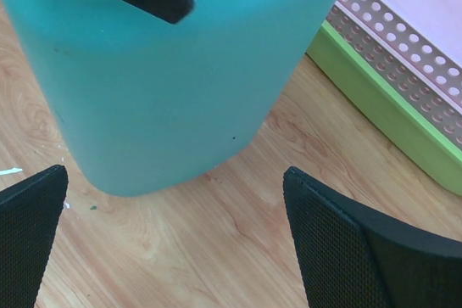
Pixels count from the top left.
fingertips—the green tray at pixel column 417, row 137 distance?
30.9 cm

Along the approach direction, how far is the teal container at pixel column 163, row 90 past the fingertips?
4.9 cm

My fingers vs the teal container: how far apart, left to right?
left by 0.7 cm

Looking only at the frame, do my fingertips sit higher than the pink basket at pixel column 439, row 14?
no

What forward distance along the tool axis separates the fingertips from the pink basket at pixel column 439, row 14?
30.4 cm

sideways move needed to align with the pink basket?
right by 30.7 cm

